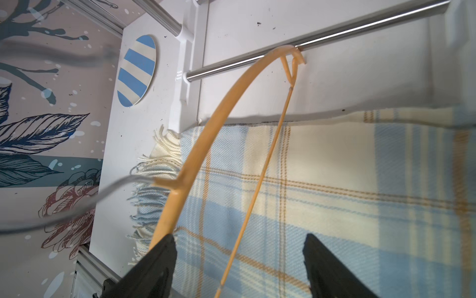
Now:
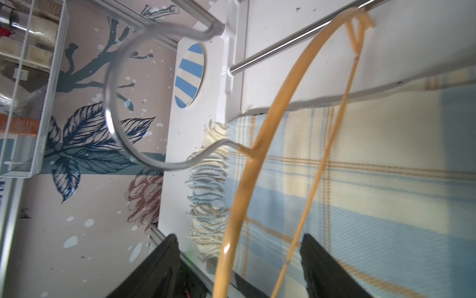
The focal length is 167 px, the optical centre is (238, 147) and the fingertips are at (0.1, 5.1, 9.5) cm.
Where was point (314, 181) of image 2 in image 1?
[271, 199]
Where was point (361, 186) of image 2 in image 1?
[313, 205]
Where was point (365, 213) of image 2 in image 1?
[316, 231]
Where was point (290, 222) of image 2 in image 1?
[247, 240]
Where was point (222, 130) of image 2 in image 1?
[175, 139]
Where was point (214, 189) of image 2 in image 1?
[165, 206]
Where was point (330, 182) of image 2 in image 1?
[286, 201]
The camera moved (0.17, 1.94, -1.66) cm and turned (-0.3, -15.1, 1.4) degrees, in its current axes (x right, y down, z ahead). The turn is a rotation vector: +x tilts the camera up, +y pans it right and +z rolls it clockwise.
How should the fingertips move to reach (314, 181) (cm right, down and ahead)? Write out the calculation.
Match in image 1: (271, 199)
Lens distortion: small
With the camera's turn undone = (271, 199) rotated by (0.3, 15.1, -1.4) degrees = (322, 201)
Disparity in y = 201 - 181 = 20 px
Pixels from centre = 201 - 147 = 54 px
Depth = (focal length * move down - pixels from centre * move ahead) / disparity = (167 * 1.94 - 54 * (-1.66)) / 20 = (323.98 - (-89.64)) / 20 = 413.62 / 20 = 20.7 cm
Right of the camera ≈ 9.4 cm
Down from the camera ≈ 4.0 cm
Offset = (right, down, depth) - fingertips = (9.4, 4.0, 20.7) - (0.1, 5.1, 9.5) = (9.3, -1.1, 11.2) cm
Between the fingers? no
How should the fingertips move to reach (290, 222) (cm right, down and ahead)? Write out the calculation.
Match in image 1: (247, 240)
Lens distortion: small
With the camera's turn undone = (247, 240) rotated by (0.3, 15.1, -1.4) degrees = (295, 243)
Disparity in y = 243 - 222 = 21 px
Pixels from centre = 243 - 147 = 96 px
Depth = (focal length * move down - pixels from centre * move ahead) / disparity = (167 * 1.94 - 96 * (-1.66)) / 21 = (323.98 - (-159.36)) / 21 = 483.34 / 21 = 23.0 cm
Right of the camera ≈ 7.1 cm
Down from the camera ≈ 9.6 cm
Offset = (right, down, depth) - fingertips = (7.1, 9.6, 23.0) - (0.1, 5.1, 9.5) = (7.0, 4.5, 13.5) cm
Between the fingers? no
